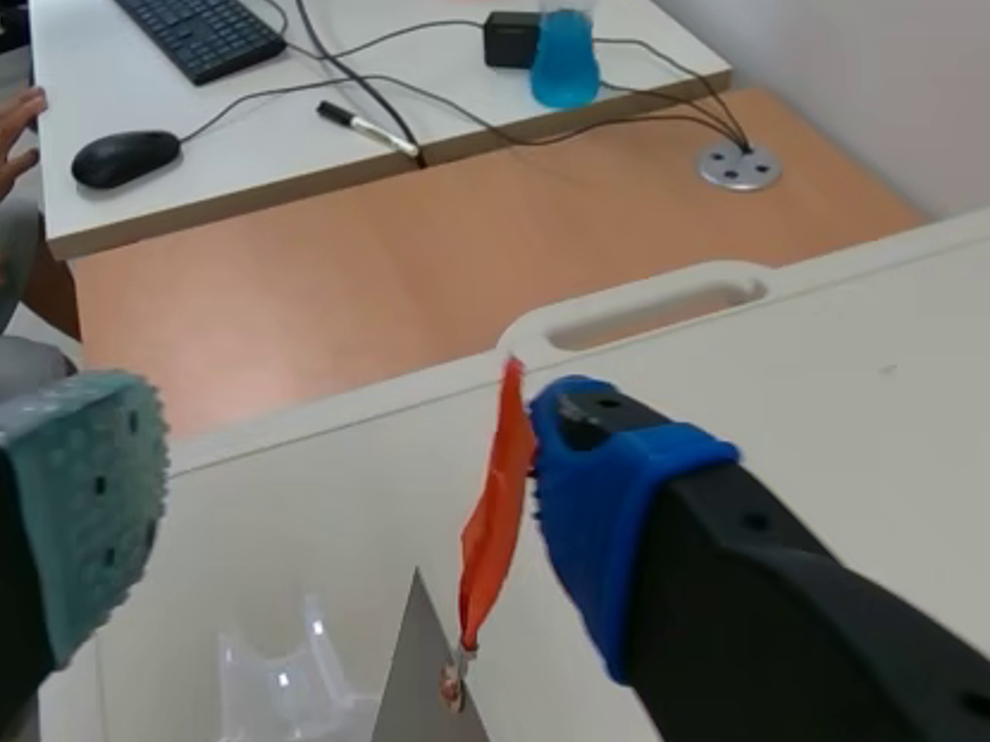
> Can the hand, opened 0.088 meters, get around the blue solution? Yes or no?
yes
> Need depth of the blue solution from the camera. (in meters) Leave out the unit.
0.907
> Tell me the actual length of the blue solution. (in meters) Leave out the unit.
0.090
